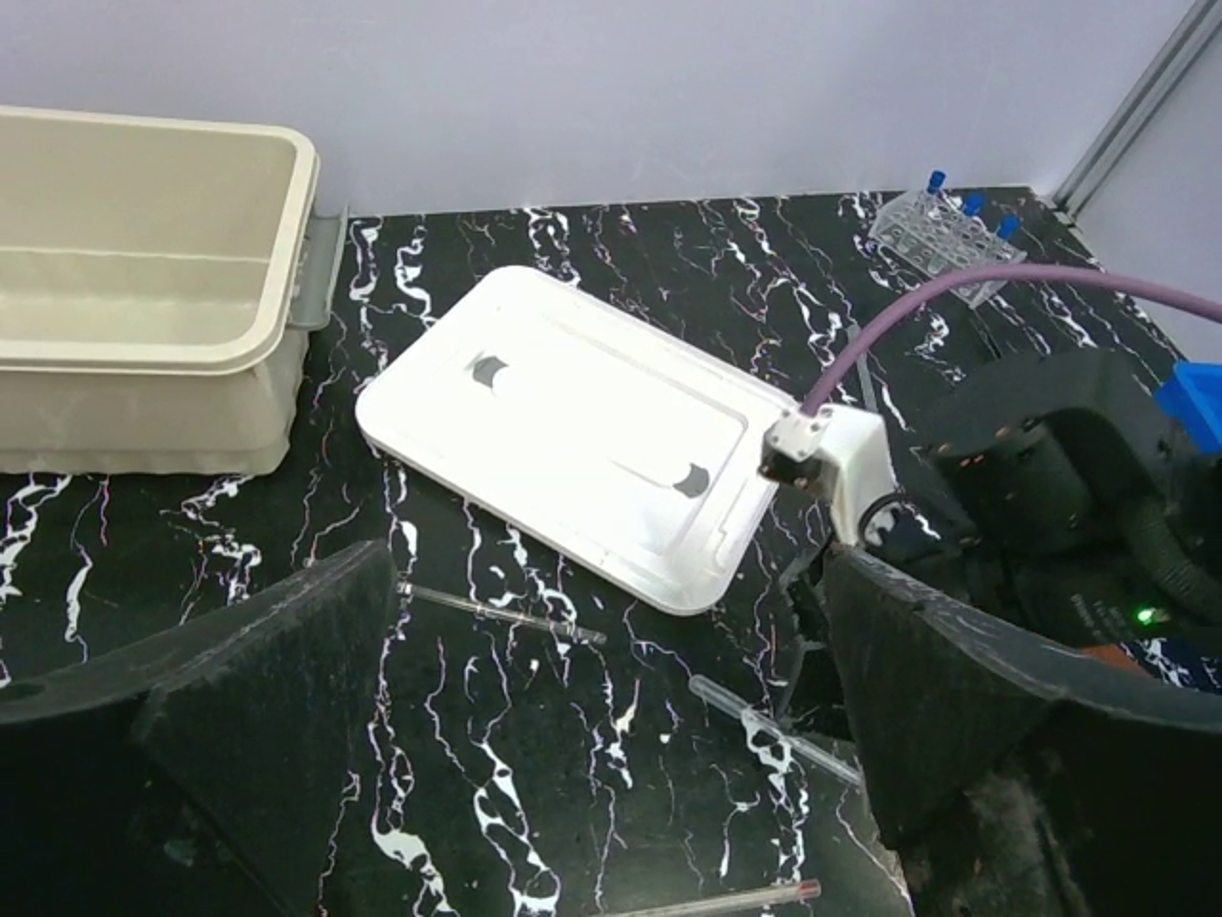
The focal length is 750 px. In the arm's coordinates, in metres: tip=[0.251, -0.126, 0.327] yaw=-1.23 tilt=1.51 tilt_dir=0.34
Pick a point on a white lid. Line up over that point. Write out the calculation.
White lid: at (596, 430)
Where the gripper would land: (524, 848)
Gap right in the image ≈ 0.030 m
Gap up in the image ≈ 0.286 m
Image right, in the arm's axes = (cos(yaw), sin(yaw)) = (cos(-1.23), sin(-1.23)) = (0.334, -0.942)
Image up, in the arm's axes = (-sin(yaw), cos(yaw)) = (0.942, 0.334)
Move = gap right · image right + gap up · image up = 0.030 · (0.334, -0.942) + 0.286 · (0.942, 0.334) = (0.279, 0.067) m
Goal = tip + move = (0.251, -0.126) + (0.279, 0.067) = (0.530, -0.059) m
Length of the move = √(0.279² + 0.067²) = 0.287 m
Lined up before moving (within 0.02 m)? 0.287 ≥ 0.02, so no
